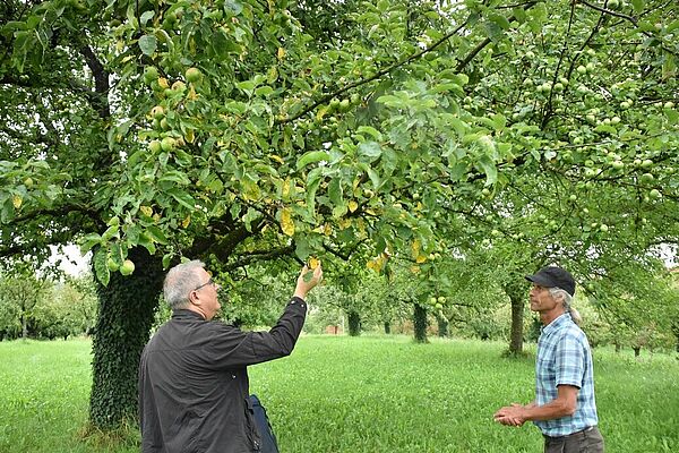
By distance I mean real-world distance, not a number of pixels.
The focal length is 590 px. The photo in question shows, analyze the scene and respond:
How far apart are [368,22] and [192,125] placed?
1494mm

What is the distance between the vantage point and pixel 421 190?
4.17 meters

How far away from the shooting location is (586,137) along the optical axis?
5.01 metres

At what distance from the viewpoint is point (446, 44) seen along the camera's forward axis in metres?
3.65

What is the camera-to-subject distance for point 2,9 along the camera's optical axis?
6285mm

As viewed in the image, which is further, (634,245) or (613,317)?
(613,317)

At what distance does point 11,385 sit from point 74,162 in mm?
12783

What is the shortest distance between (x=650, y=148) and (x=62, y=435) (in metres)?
8.93

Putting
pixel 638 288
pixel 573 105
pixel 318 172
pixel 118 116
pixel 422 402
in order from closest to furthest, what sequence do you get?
pixel 318 172 → pixel 573 105 → pixel 118 116 → pixel 422 402 → pixel 638 288

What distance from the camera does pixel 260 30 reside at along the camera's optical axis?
14.5ft

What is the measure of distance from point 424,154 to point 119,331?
739 cm

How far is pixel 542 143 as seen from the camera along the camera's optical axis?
5.03 metres

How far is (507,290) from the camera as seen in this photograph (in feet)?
60.1

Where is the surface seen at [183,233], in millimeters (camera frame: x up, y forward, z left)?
(-94, 7512, 1996)

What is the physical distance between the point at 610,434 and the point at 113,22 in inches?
325

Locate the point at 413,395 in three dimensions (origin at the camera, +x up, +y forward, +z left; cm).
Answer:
(-382, 1320, -167)

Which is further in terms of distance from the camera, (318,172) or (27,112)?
(27,112)

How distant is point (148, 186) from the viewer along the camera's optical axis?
3145mm

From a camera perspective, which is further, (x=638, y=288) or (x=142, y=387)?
(x=638, y=288)

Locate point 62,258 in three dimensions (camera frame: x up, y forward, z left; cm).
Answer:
(-62, 1132, 535)

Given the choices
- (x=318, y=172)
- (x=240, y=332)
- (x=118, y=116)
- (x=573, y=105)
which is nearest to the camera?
(x=318, y=172)

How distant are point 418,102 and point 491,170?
44cm

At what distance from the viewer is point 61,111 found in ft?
24.4
